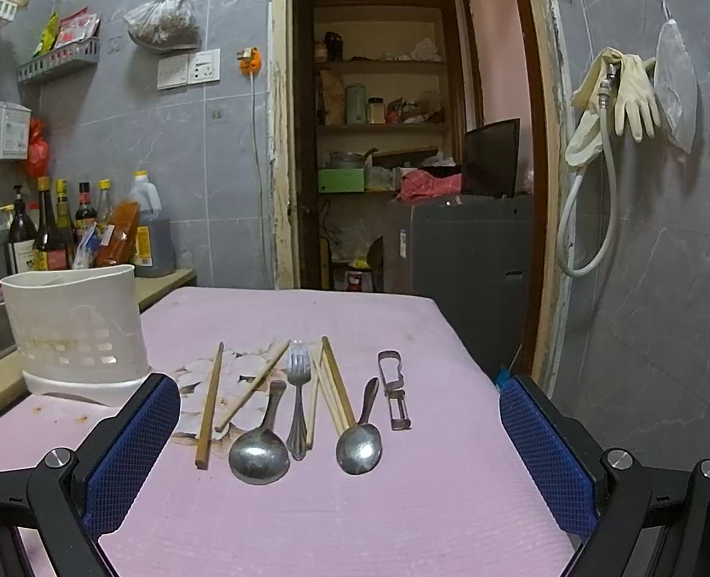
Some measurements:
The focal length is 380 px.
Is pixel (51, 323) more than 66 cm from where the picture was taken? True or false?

false

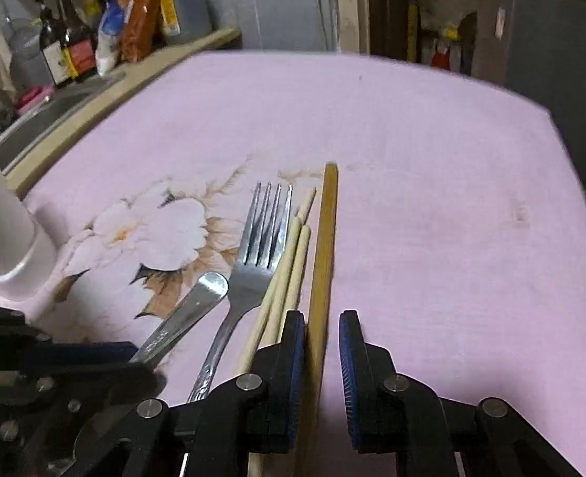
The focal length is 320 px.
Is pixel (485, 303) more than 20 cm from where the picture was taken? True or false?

false

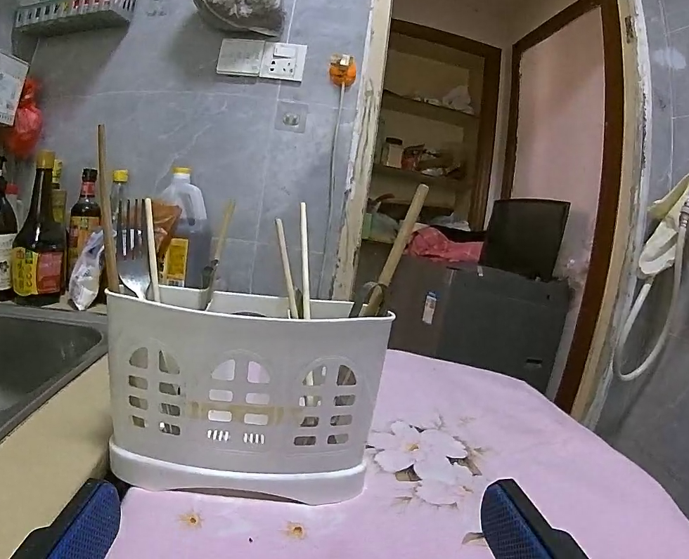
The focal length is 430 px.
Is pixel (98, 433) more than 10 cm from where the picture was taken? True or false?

true

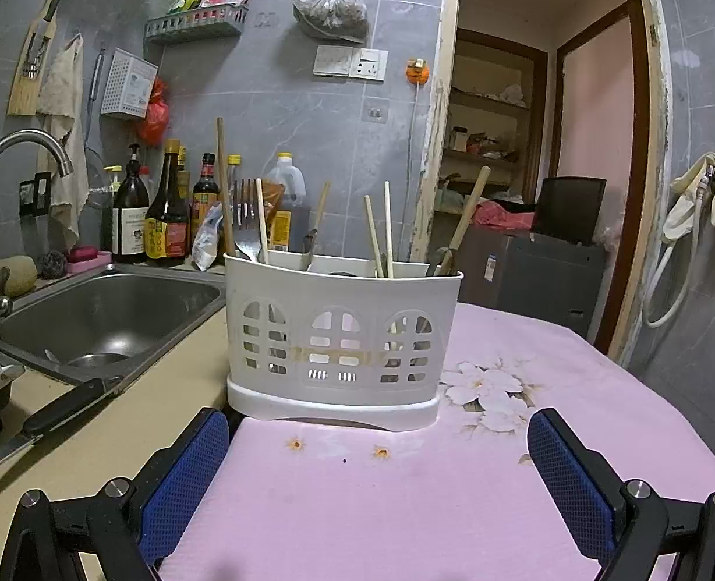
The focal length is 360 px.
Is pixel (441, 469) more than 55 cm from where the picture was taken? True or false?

false

